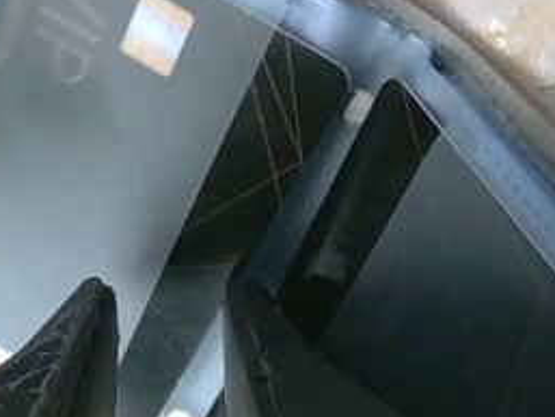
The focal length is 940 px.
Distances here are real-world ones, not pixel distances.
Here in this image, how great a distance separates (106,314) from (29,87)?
0.037 m

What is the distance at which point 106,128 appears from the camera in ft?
0.463

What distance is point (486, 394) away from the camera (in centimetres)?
11.6

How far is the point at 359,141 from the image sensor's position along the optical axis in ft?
0.414

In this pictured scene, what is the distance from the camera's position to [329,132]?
12.8cm

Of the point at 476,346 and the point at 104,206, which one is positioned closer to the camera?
the point at 476,346

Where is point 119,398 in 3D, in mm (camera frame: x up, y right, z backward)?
(-34, -29, -168)

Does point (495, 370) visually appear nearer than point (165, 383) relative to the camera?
Yes

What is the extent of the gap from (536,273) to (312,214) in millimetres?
36

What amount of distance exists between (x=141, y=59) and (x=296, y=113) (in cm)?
2.4

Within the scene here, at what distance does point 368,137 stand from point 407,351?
29 mm

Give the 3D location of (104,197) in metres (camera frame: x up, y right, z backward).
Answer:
(0.002, -0.028, -0.147)

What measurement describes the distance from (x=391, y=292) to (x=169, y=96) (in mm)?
42

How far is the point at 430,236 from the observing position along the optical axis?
4.75 inches

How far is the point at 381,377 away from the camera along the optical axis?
12.9 cm

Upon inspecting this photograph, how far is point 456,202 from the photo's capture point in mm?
117

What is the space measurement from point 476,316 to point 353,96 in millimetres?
32

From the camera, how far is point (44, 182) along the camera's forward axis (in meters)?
0.151

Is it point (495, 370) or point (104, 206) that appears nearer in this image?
point (495, 370)

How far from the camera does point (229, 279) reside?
0.145 m

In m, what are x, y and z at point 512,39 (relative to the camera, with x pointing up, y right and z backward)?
(0.021, 0.029, -0.117)
